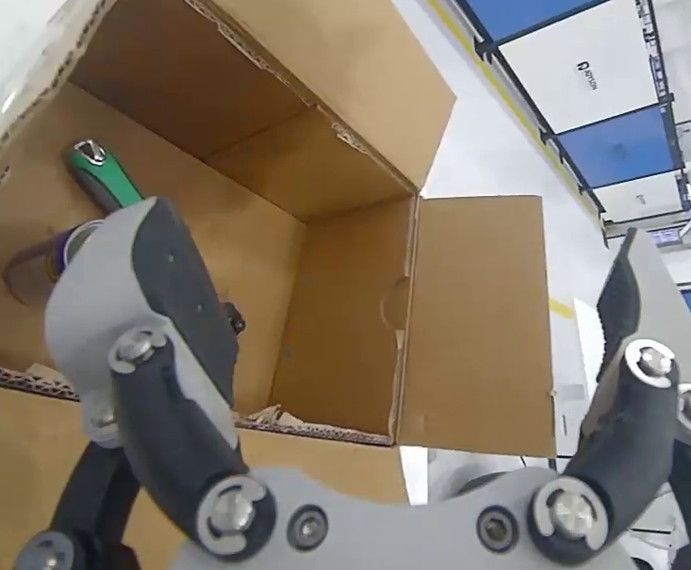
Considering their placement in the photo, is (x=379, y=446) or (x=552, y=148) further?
(x=552, y=148)

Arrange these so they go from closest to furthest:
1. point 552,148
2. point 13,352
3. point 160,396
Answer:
point 160,396 < point 13,352 < point 552,148

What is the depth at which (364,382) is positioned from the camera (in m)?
0.407

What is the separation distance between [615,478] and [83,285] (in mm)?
92

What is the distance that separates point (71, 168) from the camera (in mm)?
350

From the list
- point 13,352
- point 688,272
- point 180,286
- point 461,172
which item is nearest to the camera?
point 180,286

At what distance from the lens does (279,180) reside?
44.7 centimetres

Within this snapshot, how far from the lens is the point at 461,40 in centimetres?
273.3

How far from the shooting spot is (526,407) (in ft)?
1.076

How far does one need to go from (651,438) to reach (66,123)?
0.409 metres

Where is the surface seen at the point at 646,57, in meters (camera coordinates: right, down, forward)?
(2.129, -1.592, 2.742)

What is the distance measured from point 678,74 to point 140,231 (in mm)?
6809

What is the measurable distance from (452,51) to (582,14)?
896 mm

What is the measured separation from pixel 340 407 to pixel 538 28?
10.359 ft

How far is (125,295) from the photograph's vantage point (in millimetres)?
86

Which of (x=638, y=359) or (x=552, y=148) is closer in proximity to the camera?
(x=638, y=359)

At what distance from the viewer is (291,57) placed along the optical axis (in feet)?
1.021

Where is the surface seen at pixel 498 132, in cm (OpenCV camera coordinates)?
(109.9, -109.2, 304.2)

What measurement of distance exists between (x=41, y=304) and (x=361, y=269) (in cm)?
25.6

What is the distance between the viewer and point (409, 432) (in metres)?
0.372

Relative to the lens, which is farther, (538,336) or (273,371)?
(273,371)

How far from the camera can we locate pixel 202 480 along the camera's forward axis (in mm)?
70

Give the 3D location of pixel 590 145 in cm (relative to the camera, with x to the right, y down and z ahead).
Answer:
(232.3, -130.0, 389.8)
